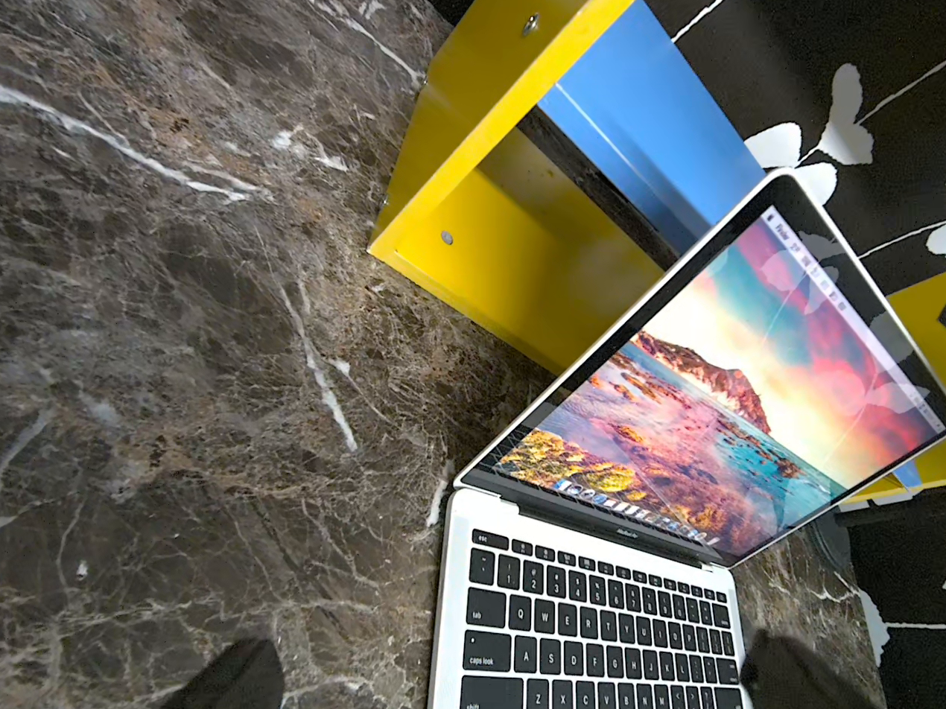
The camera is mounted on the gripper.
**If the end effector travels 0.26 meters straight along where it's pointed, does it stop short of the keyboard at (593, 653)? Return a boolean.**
False

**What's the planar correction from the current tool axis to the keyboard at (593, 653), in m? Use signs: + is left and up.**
-0.048, -0.189

